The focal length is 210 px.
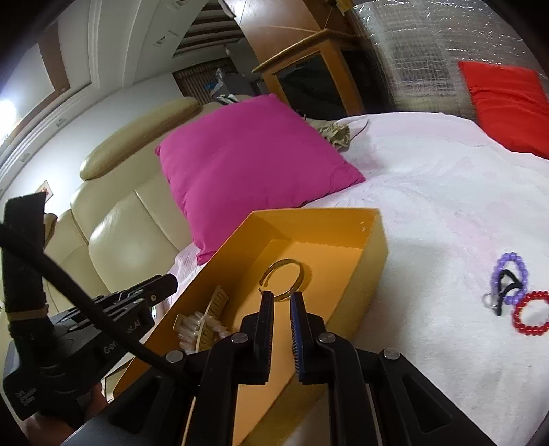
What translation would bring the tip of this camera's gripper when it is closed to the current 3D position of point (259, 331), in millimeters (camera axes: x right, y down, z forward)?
(-9, 1, -46)

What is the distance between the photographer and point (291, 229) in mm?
298

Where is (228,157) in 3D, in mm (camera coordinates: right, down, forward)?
(-98, -165, 382)

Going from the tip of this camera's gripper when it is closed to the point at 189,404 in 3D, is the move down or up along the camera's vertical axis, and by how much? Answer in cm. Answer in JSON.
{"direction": "down", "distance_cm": 2.0}

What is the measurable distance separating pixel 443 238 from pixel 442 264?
43mm

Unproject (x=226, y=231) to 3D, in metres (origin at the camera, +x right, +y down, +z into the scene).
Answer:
(-0.095, -0.021, 0.388)

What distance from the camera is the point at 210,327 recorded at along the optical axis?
0.24 m

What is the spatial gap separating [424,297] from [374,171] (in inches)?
15.04

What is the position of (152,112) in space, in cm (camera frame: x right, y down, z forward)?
(-44.4, -46.0, 54.2)

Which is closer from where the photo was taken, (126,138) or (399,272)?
(399,272)

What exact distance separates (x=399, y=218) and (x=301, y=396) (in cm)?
25.5

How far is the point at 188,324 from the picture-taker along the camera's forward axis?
0.24 m

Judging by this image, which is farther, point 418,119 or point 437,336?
point 418,119

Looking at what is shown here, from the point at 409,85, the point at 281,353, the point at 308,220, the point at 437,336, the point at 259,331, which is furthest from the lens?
the point at 409,85

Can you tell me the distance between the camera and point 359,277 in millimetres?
157

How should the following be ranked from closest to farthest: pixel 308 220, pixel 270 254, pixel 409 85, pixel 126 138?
pixel 308 220, pixel 270 254, pixel 126 138, pixel 409 85

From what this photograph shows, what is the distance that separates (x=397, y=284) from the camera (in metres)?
0.19

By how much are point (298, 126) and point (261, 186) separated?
18.4cm

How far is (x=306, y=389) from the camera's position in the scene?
0.12 meters

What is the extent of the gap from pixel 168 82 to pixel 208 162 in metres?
4.42

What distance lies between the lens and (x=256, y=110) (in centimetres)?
43.1

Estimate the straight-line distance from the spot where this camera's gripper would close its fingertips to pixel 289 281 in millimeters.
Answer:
129

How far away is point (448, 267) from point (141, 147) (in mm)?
816

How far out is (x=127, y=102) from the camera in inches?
97.51

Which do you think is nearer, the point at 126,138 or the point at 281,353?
the point at 281,353

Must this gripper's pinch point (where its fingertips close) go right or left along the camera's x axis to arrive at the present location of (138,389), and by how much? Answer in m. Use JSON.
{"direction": "left", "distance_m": 0.045}

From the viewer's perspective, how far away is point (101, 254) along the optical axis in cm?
42.5
